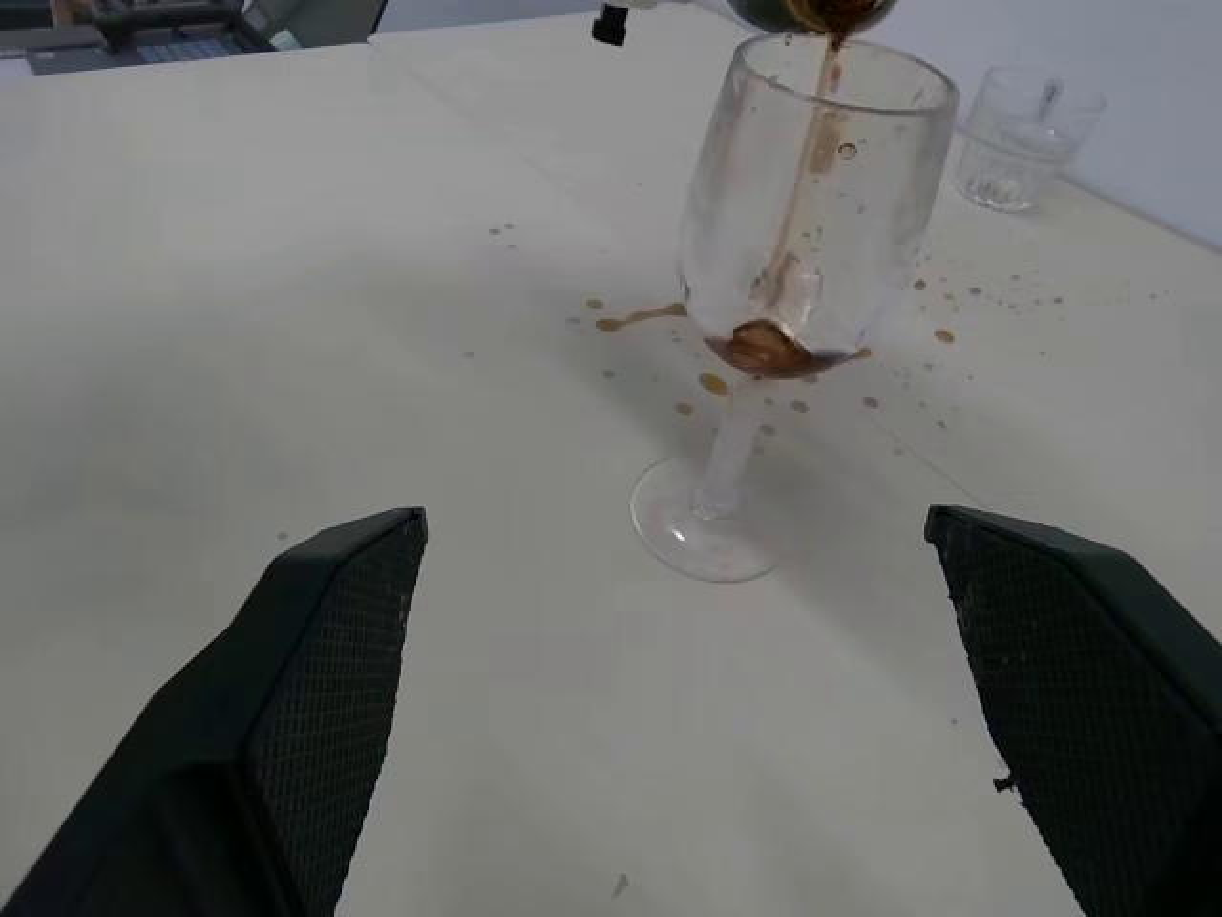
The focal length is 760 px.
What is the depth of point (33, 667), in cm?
23.5
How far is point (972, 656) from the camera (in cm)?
9.4
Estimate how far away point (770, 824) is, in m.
0.23
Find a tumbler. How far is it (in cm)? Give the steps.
Position in the image: (1028, 138)
Endpoints: (986, 207), (1052, 75)
Span in the image = √((1052 - 986)² + (207 - 75)²) = 148 px
True span ≈ 10.6 cm
Distance = focal length × true span / span in the image = 760 × 10.6 / 148 = 54.4 cm
